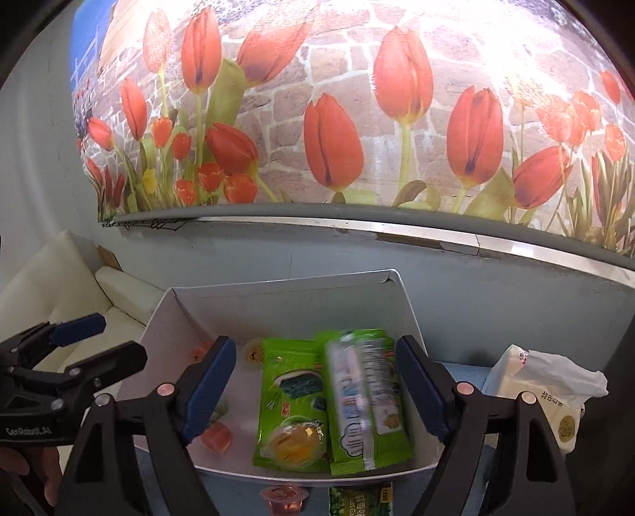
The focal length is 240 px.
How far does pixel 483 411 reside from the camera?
56 millimetres

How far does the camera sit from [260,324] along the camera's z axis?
0.309 metres

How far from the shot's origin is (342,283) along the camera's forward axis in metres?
0.270

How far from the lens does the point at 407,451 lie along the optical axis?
17.2 centimetres

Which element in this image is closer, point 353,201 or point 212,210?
point 353,201

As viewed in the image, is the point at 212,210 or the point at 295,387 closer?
the point at 295,387

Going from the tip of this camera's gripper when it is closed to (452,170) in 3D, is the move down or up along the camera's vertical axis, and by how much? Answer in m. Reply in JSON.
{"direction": "up", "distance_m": 0.134}

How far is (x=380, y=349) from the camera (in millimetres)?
256

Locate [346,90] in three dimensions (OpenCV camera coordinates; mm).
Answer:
(31, -174, 182)

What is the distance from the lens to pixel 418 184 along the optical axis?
21.2 centimetres

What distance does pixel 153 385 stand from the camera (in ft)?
0.704

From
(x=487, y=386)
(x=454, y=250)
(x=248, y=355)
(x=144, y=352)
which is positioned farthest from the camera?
(x=248, y=355)

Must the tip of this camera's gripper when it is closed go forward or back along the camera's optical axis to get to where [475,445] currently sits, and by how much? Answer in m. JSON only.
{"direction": "back", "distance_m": 0.085}

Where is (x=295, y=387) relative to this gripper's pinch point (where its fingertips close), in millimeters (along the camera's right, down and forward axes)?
(-21, 85, 112)

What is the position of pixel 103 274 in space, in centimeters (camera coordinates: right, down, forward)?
(-97.8, 0.0, 82.4)

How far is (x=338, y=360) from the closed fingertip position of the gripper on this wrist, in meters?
0.137

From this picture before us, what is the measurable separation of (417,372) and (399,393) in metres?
0.165

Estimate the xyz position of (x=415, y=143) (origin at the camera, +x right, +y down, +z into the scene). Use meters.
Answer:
(0.095, -0.122, 0.191)

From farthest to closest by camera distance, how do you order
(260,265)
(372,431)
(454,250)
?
1. (260,265)
2. (454,250)
3. (372,431)

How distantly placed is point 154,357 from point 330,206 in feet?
0.878

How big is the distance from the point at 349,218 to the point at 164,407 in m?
0.238

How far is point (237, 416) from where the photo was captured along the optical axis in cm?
24.9

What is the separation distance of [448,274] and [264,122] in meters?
0.300

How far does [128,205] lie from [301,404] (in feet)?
1.672

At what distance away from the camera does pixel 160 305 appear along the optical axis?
0.259 meters

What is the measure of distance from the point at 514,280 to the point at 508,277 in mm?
12

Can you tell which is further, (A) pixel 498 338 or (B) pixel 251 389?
(A) pixel 498 338
